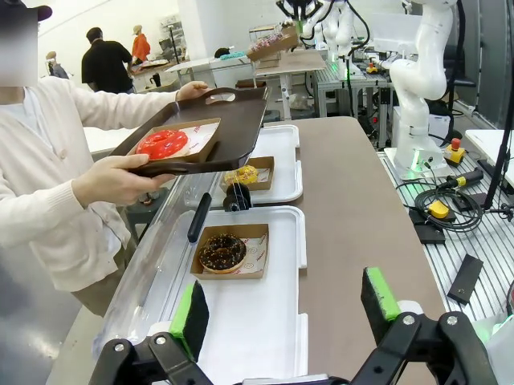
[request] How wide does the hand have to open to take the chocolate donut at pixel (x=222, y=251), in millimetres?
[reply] Best guess: 96 mm.
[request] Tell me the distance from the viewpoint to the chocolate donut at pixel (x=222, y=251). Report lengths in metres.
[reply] The depth is 0.560 m.
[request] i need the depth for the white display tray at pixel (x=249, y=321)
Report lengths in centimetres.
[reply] 45.2 cm, roughly.
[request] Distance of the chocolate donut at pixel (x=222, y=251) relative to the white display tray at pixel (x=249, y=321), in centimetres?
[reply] About 15.7 cm.
